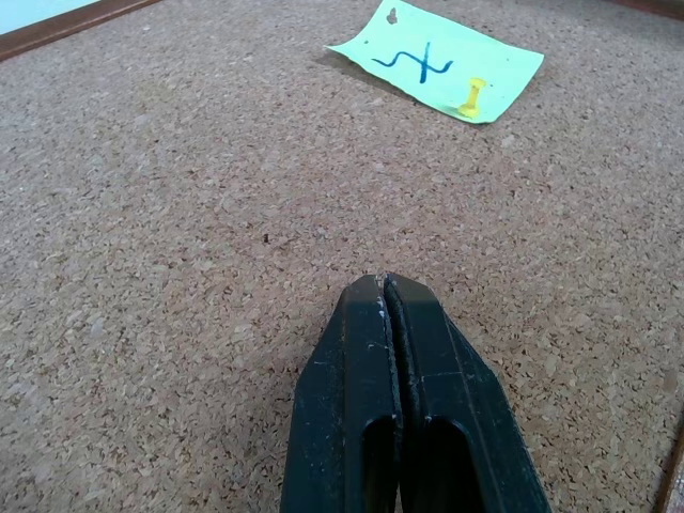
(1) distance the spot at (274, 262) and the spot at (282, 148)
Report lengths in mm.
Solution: Roughly 48 millimetres.
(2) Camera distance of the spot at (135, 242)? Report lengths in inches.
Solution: Roughly 4.7 inches.
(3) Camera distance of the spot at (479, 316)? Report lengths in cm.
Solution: Roughly 10.6 centimetres.
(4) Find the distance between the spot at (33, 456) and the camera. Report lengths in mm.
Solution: Roughly 87 millimetres.
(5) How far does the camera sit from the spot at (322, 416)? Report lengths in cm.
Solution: Roughly 6.0 centimetres.
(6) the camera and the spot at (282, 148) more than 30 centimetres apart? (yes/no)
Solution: No.
